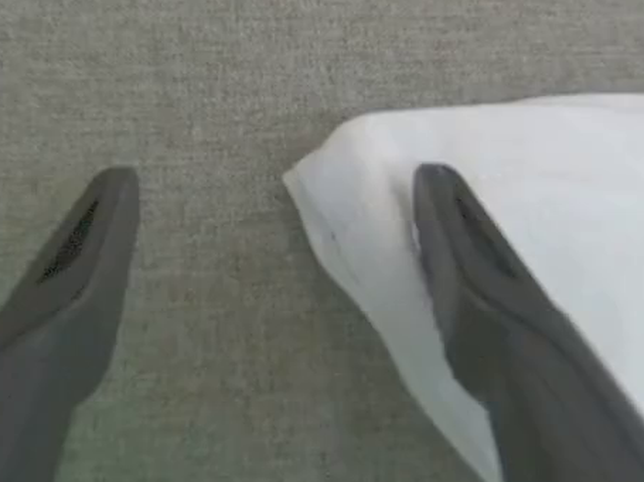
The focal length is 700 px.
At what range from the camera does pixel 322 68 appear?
0.122 metres

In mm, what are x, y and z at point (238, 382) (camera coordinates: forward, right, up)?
(111, -13, -22)

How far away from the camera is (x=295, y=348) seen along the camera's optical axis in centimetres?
11.4

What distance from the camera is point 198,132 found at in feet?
0.387

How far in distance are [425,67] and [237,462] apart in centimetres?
7.4

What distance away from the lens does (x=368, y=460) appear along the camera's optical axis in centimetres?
11.5

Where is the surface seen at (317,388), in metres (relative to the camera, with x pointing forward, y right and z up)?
(0.114, -0.001, -0.023)

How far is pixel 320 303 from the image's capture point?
0.383 ft

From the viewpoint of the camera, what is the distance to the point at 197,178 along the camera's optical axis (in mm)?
116

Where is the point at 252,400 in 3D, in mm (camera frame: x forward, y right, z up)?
(112, -11, -24)

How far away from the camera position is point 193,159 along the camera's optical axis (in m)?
0.117

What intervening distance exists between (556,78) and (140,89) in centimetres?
7.8

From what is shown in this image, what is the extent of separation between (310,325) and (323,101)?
3.9 centimetres

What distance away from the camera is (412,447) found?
117mm

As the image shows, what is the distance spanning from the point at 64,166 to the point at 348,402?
0.060m

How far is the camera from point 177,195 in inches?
4.52
